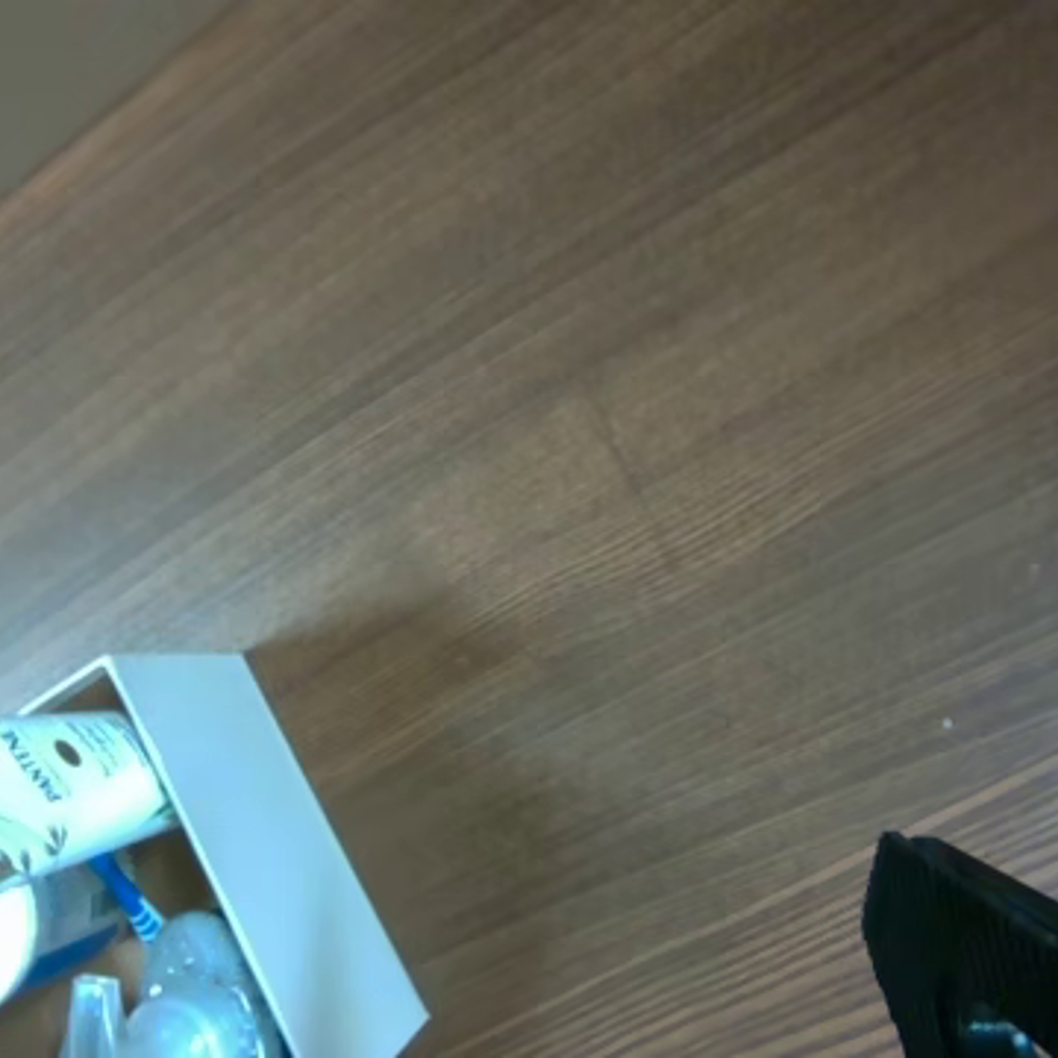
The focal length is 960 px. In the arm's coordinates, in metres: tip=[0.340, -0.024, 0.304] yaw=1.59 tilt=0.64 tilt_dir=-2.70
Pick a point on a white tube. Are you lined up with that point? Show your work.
White tube: pixel (36, 789)
Spot straight below the gripper: (661, 717)
Error right in the image ≈ -0.190 m
Error up in the image ≈ -0.020 m
Image right, in the arm's axes = (cos(yaw), sin(yaw)) = (cos(1.59), sin(1.59)) = (-0.019, 1.000)
Image up, in the arm's axes = (-sin(yaw), cos(yaw)) = (-1.000, -0.019)
Move = error right × image right + error up × image up = -0.190 × (-0.019, 1.000) + (-0.020) × (-1.000, -0.019) = (0.024, -0.190) m
Target = tip + move = (0.340, -0.024) + (0.024, -0.190) = (0.364, -0.214) m
Distance to move = √(0.024² + (-0.190)²) = 0.192 m
Lined up (within 0.02 m)? 0.192 ≥ 0.02, so no
